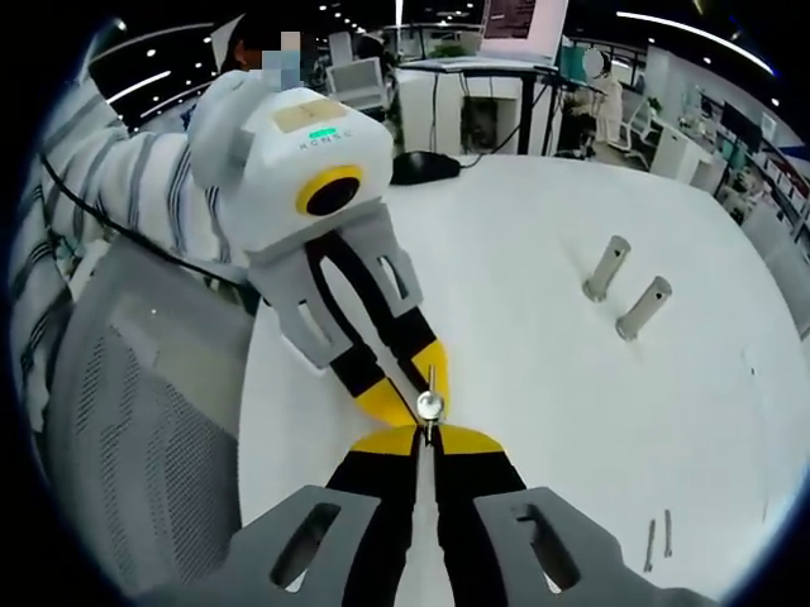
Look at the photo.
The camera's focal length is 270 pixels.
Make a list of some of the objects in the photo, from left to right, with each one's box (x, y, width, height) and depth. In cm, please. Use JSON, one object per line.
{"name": "black computer mouse", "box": [391, 152, 70, 34], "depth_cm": 33.6}
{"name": "white cabinet", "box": [397, 70, 165, 86], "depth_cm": 141.6}
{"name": "metal cylinder", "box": [582, 235, 48, 67], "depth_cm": 16.7}

